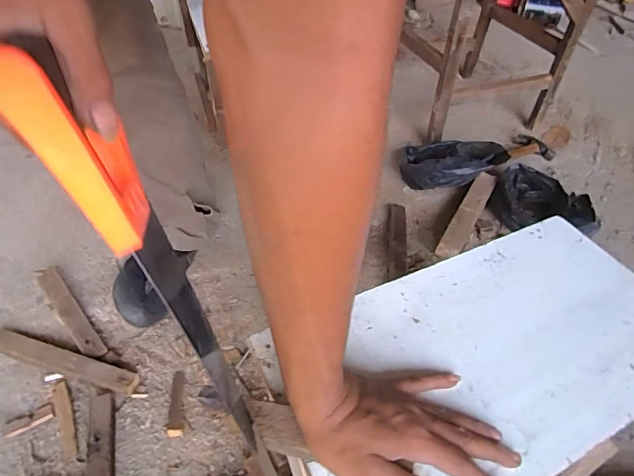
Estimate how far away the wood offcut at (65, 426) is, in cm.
59.5
